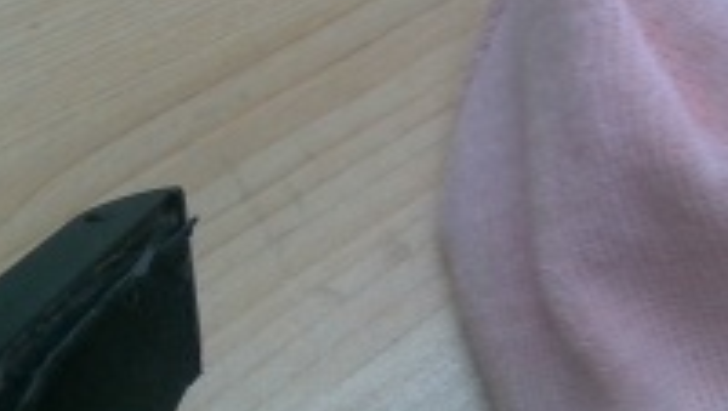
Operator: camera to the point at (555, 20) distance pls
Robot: 16.1 centimetres.
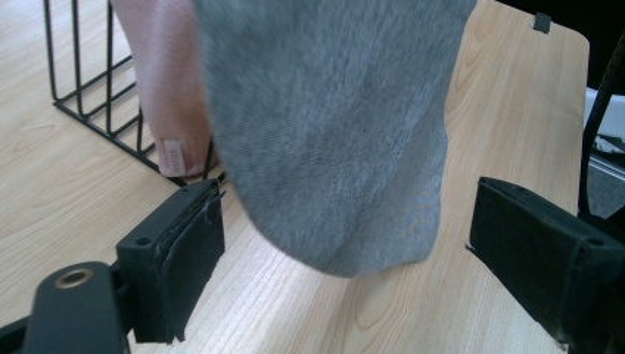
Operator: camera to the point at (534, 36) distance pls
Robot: 41.3 centimetres.
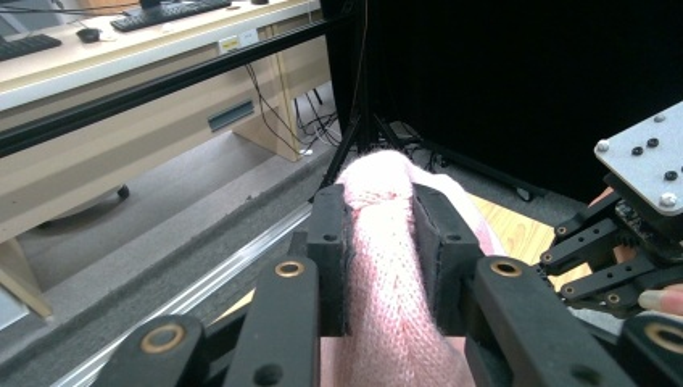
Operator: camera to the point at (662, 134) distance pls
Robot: 17.5 centimetres.
